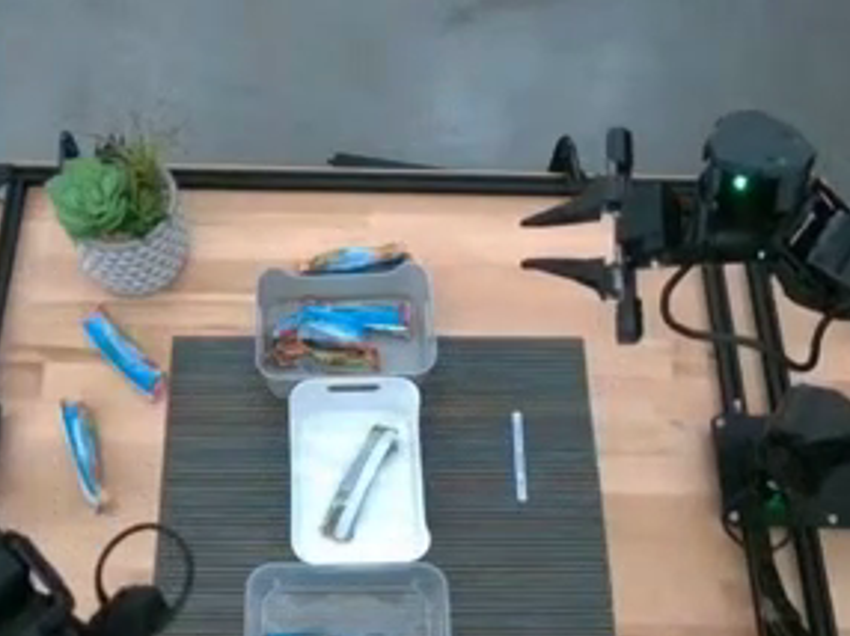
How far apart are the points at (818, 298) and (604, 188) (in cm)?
19.0
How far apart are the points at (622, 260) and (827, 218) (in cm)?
15.9
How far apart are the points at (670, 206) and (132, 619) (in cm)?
55.0
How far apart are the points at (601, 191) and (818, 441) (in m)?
0.334
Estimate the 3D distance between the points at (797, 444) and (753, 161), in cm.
34.0
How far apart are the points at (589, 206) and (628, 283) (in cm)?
7.4
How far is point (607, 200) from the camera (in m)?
0.807
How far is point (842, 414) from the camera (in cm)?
89.7
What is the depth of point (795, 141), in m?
0.707
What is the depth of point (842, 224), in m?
0.738
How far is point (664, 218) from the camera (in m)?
0.733
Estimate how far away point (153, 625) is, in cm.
79.7
